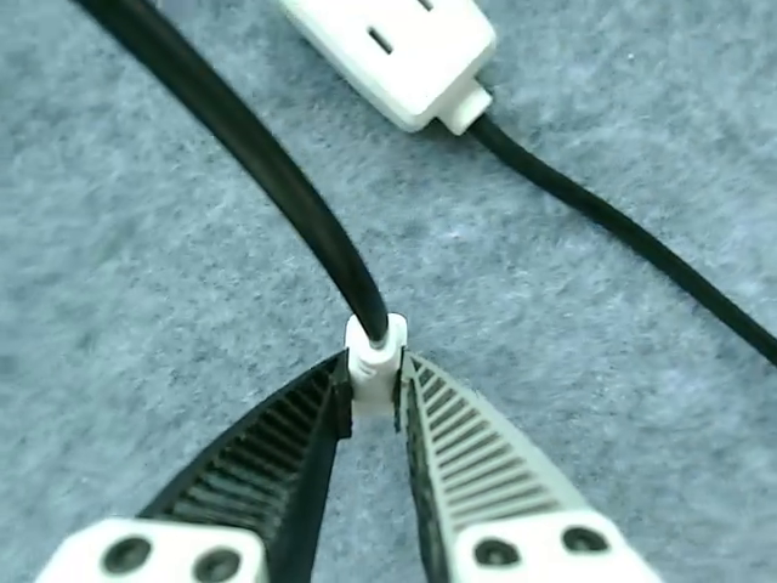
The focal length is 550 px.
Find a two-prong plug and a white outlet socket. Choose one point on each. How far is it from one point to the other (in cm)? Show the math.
Two-prong plug: at (373, 350), depth ~ 12.0 cm
White outlet socket: at (391, 46), depth ~ 11.2 cm
Gap in the image plane ~ 6.3 cm
Depth gap = 12.0 - 11.2 = 0.8 cm
Distance = sqrt(gap in the image plane**2 + depth gap**2) = sqrt(6.3**2 + 0.8**2) = 6.4 cm
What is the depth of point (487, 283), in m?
0.137
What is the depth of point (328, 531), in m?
0.149
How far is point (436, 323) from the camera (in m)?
0.139
